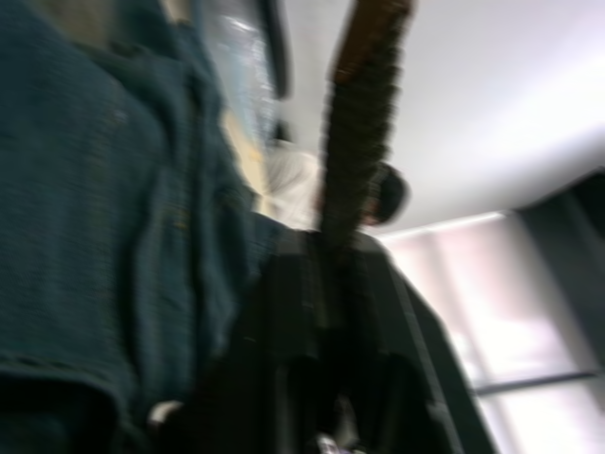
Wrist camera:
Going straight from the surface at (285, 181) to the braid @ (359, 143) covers 1.08 metres.
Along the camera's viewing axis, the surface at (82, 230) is 0.14 metres out.
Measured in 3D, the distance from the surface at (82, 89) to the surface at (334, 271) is 0.14 metres.
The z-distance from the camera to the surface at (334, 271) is 0.07 metres.
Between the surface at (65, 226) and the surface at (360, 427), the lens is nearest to the surface at (360, 427).
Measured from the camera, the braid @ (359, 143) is 0.07 metres away.
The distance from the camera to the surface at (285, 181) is 1.14 metres.
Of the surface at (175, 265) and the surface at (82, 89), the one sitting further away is the surface at (175, 265).
